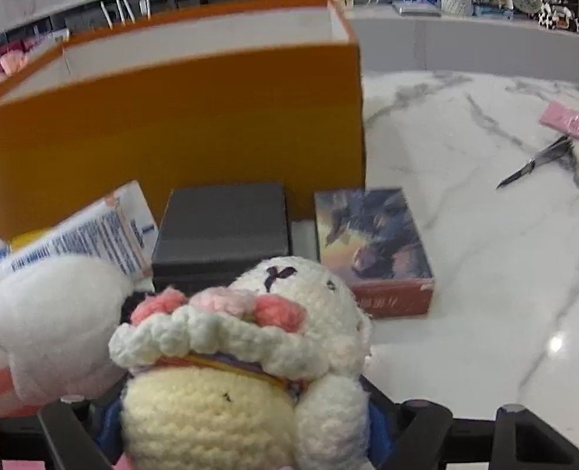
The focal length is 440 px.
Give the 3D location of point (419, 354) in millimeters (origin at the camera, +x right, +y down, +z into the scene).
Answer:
(63, 56, 201)

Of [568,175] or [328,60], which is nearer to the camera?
[328,60]

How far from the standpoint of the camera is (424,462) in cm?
6.9

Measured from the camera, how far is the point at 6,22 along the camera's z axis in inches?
59.31

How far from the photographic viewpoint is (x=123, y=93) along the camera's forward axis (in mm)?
236

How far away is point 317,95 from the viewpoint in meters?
0.240

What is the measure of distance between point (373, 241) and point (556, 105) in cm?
35.6

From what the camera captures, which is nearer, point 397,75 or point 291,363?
point 291,363

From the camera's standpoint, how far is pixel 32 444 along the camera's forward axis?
0.073 meters

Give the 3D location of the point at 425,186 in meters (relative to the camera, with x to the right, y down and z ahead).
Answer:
(0.100, -0.036, 0.312)

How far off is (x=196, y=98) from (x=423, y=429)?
8.36 inches

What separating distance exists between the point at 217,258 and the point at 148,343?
109mm

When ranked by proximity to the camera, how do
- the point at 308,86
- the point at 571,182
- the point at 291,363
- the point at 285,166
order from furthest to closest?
the point at 571,182 > the point at 285,166 > the point at 308,86 > the point at 291,363

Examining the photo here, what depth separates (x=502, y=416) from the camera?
8.4 centimetres

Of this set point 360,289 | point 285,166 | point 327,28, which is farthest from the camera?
point 327,28

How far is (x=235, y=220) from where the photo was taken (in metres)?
0.239

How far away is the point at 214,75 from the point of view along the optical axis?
0.232m

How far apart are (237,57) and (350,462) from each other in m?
0.203

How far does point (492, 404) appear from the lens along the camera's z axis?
6.86 inches

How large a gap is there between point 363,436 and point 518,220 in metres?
0.227

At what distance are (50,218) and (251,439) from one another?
0.265m

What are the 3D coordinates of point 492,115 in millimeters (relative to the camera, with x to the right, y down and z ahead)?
(210, -125, 410)

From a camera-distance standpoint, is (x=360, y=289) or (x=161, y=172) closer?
(x=360, y=289)
